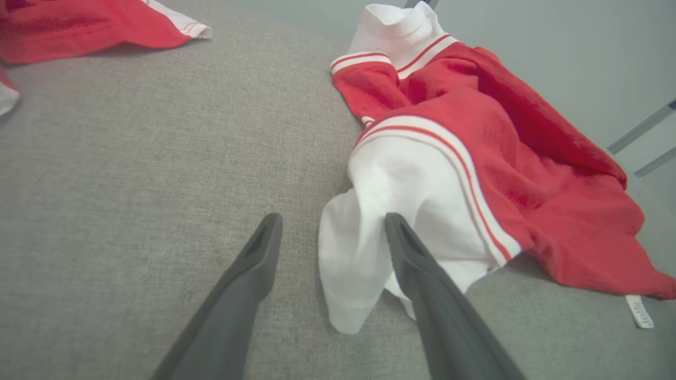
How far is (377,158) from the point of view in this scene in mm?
111

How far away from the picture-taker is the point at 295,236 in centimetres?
13.7

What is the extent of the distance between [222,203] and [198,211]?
1.2cm

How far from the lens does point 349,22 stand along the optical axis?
587 mm

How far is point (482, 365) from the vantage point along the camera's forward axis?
0.170 ft

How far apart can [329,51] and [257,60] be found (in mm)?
100

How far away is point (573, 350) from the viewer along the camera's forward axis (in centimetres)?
16.1

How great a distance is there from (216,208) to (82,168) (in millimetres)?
65

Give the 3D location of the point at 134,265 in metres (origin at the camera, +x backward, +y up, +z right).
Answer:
(-0.106, -0.034, -0.083)

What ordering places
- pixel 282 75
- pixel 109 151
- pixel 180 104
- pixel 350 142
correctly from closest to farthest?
1. pixel 109 151
2. pixel 180 104
3. pixel 350 142
4. pixel 282 75

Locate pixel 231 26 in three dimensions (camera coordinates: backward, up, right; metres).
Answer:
(-0.257, 0.158, -0.104)

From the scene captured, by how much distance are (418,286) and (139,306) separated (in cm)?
10.5

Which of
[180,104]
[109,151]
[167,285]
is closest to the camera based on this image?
[167,285]

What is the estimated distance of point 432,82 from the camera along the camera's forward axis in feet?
0.716

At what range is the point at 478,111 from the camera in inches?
5.69

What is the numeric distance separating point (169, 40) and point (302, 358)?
0.765 ft

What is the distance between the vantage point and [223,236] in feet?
0.409

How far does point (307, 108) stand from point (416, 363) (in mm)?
176

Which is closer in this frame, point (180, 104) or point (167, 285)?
point (167, 285)

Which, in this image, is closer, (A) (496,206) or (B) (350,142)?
(A) (496,206)

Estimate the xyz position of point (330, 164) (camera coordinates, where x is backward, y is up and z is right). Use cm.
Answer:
(-17.4, 1.2, -0.3)

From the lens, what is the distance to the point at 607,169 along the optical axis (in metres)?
0.260

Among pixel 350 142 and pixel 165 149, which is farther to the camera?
pixel 350 142
